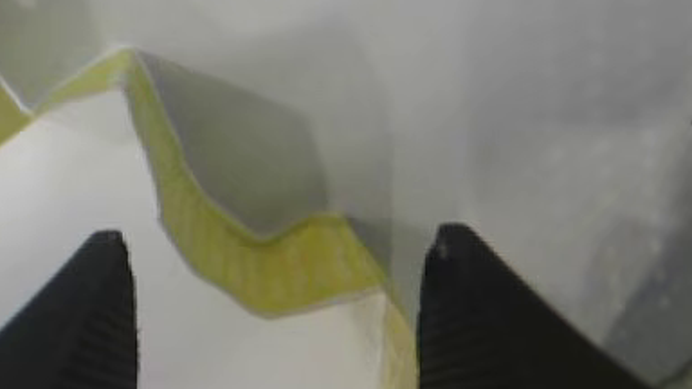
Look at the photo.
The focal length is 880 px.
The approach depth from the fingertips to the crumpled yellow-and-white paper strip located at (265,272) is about 0.025 m.
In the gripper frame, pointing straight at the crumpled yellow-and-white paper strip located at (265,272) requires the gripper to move down.
